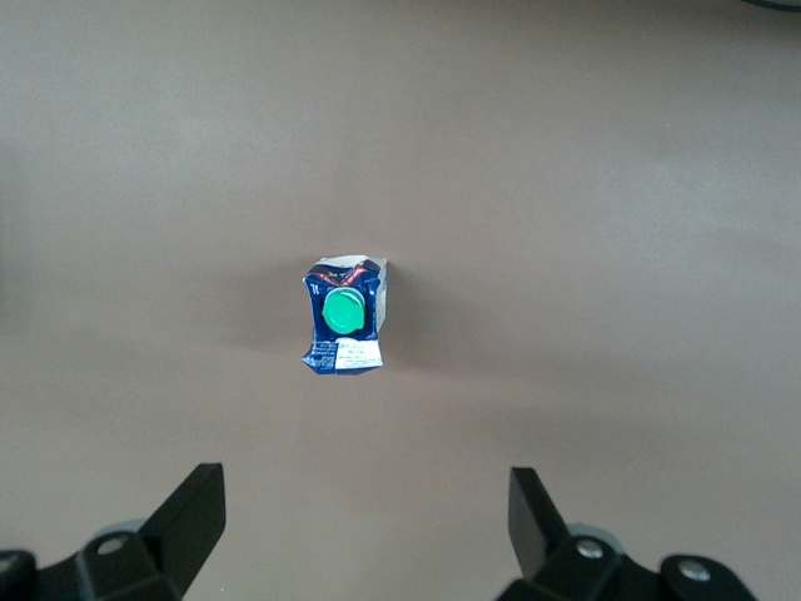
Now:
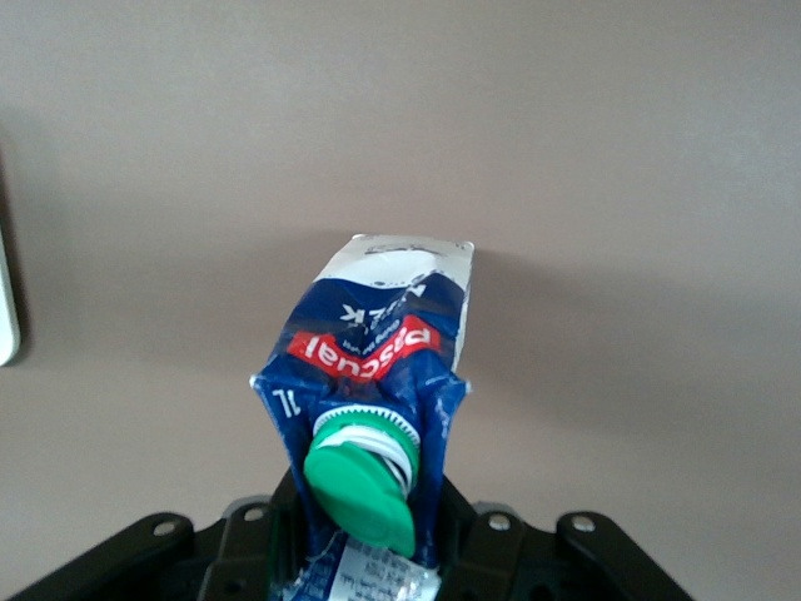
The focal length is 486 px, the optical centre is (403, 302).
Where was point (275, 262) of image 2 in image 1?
[184, 251]
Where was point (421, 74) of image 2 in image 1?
[284, 129]
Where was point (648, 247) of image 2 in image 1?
[435, 242]
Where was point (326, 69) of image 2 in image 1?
[221, 123]
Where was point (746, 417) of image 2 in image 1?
[511, 359]
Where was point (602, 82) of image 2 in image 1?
[398, 137]
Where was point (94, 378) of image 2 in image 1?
[38, 341]
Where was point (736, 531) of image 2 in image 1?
[514, 445]
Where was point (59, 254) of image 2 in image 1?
[19, 245]
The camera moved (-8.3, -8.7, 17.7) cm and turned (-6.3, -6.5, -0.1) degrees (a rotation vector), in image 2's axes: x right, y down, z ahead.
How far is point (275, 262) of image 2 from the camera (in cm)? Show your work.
Same point in image 1: (184, 251)
Lens distortion: small
Without the rotation = (184, 251) rotated by (6.3, 6.5, 0.1) degrees = (244, 199)
Shift in y = 199 - 262 = -63 px
Pixels from centre = 199 - 302 = -103 px
Depth = (focal length * move down - pixels from centre * move ahead) / shift = (486 * (-8.7) - (-103) * 17.7) / (-63) = (-4228.2 - (-1823.1)) / (-63) = -2405.1 / (-63) = 38.2 cm
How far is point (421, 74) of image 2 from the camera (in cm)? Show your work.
Same point in image 1: (284, 129)
Lens distortion: small
Without the rotation = (284, 129) rotated by (6.3, 6.5, 0.1) degrees = (337, 70)
Shift in x = 337 - 421 = -84 px
Pixels from centre = 337 - 403 = -66 px
Depth = (focal length * move right - pixels from centre * move ahead) / shift = (486 * (-8.3) - (-66) * 17.7) / (-84) = (-4033.8 - (-1168.2)) / (-84) = -2865.6 / (-84) = 34.1 cm
